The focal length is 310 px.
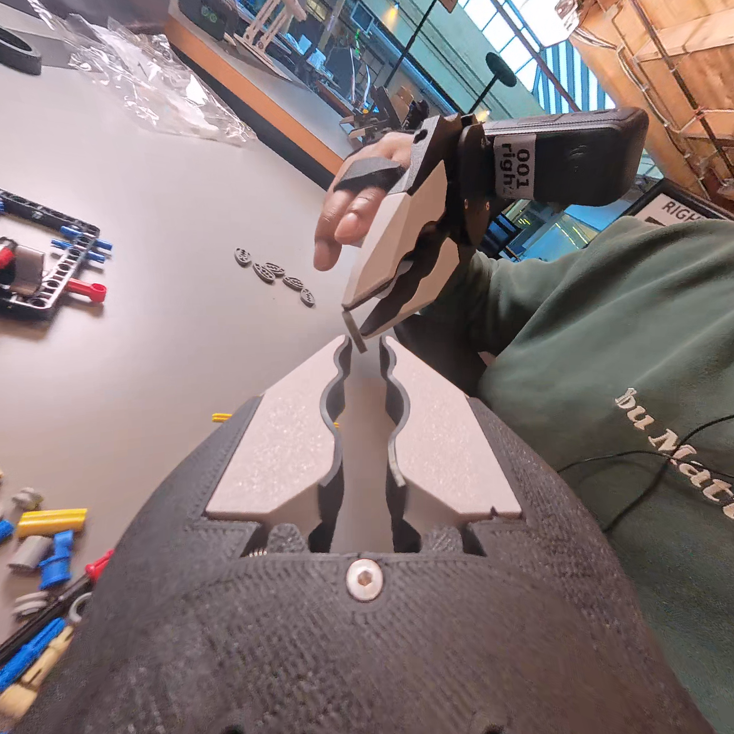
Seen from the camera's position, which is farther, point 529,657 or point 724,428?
point 724,428

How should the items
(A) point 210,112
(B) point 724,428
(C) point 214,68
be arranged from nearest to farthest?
(B) point 724,428, (A) point 210,112, (C) point 214,68

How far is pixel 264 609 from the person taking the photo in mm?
47

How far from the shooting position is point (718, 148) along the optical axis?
3622 millimetres

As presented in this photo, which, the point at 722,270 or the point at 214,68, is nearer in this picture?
the point at 722,270

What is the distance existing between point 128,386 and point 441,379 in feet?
0.504

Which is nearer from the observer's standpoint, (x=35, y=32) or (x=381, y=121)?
(x=35, y=32)

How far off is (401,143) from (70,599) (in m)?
0.276

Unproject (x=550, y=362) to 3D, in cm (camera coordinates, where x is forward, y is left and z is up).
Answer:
(33.1, -19.6, 0.5)

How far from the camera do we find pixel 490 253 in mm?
3372

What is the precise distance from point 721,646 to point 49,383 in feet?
1.169

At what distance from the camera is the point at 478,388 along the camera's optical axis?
40.1 cm

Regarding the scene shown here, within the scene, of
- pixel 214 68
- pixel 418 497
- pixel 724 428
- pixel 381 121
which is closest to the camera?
pixel 418 497

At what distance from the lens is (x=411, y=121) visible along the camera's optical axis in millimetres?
1873

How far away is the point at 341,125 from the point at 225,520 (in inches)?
55.14

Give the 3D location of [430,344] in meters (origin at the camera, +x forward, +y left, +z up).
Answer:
(0.389, -0.080, 0.028)

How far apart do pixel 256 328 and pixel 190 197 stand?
17.6 centimetres

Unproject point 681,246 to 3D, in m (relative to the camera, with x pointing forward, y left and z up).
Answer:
(0.298, -0.302, 0.116)

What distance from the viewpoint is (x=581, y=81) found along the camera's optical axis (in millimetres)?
4446

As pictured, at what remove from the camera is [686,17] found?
3.164m

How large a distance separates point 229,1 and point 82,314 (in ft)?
2.741

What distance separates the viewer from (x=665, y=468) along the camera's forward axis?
21.4cm

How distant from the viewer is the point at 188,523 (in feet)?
0.202
